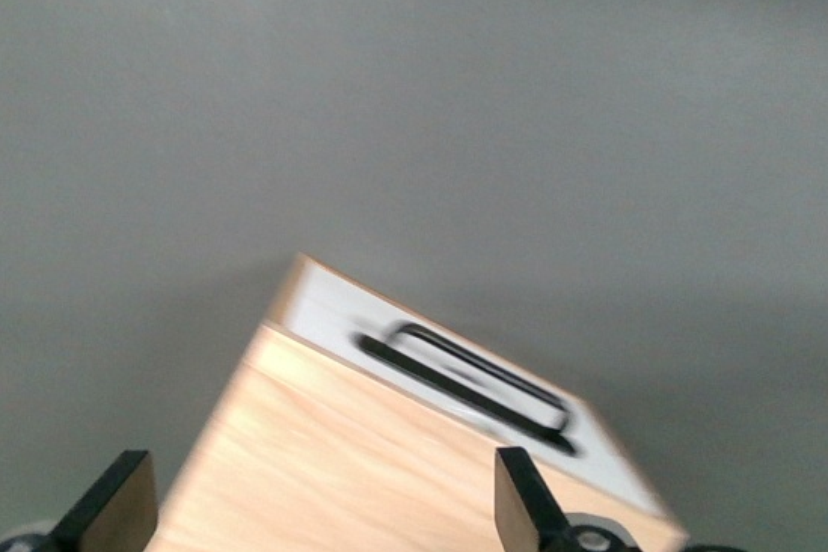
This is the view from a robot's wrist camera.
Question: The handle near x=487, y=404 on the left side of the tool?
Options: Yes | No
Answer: No

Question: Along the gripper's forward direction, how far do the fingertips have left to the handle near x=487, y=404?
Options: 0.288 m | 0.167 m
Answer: 0.288 m

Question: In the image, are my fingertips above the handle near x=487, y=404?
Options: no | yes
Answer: no

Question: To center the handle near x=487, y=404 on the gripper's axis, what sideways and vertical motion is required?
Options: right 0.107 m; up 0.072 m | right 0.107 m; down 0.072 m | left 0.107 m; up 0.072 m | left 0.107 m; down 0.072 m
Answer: right 0.107 m; down 0.072 m

